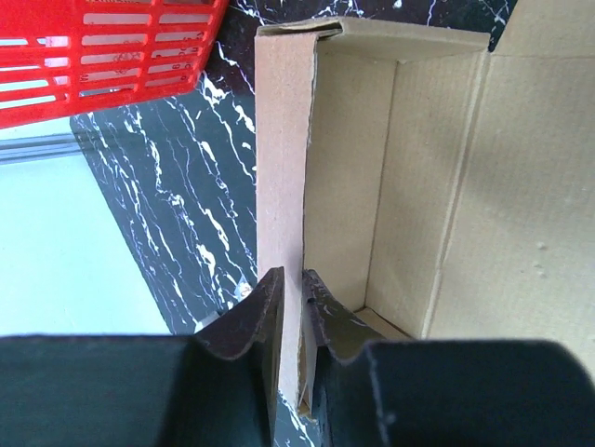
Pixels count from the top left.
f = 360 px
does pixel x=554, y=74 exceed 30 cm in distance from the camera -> nope
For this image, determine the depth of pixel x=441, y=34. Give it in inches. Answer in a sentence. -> The distance from the camera to pixel x=441, y=34 is 5.6 in.
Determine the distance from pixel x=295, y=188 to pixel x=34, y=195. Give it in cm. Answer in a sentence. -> Pixel x=295, y=188 and pixel x=34, y=195 sit about 65.8 cm from each other.
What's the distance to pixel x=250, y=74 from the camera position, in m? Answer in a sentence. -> Pixel x=250, y=74 has a depth from the camera of 0.287 m.
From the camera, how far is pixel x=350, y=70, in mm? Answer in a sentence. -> Looking through the camera, pixel x=350, y=70 is about 178 mm away.
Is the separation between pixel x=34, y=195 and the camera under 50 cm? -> nope
